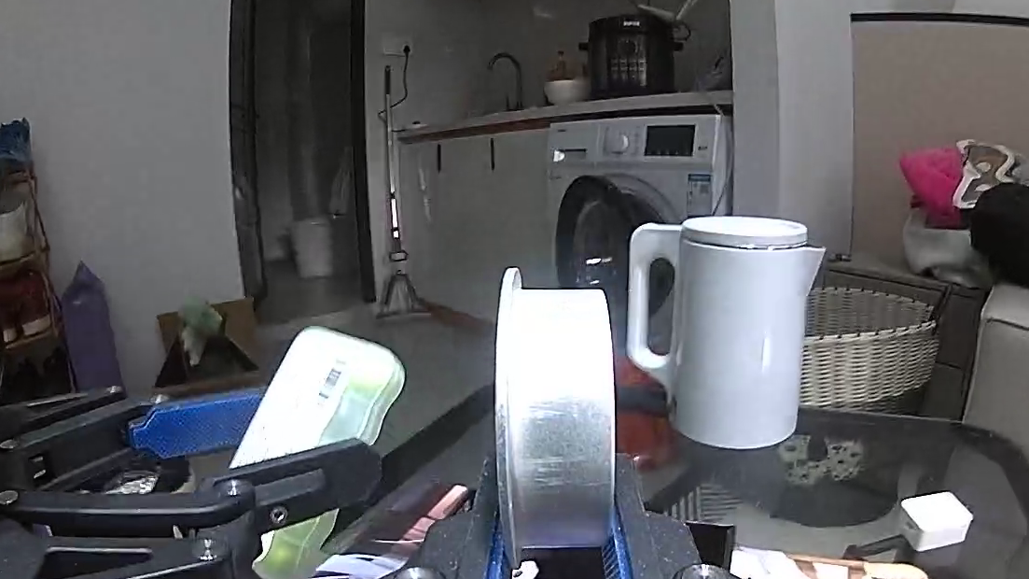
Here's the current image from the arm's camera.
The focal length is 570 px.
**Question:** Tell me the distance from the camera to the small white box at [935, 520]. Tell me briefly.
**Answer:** It's 36.3 centimeters away.

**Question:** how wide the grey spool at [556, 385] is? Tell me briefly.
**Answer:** Looks like 2.0 centimeters.

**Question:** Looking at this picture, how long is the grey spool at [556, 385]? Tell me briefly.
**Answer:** Roughly 4.7 centimeters.

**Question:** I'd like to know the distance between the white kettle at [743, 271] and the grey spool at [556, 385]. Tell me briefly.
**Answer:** Roughly 45.3 centimeters in a straight line.

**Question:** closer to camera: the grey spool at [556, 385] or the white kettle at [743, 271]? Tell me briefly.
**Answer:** The nearer one is the grey spool.

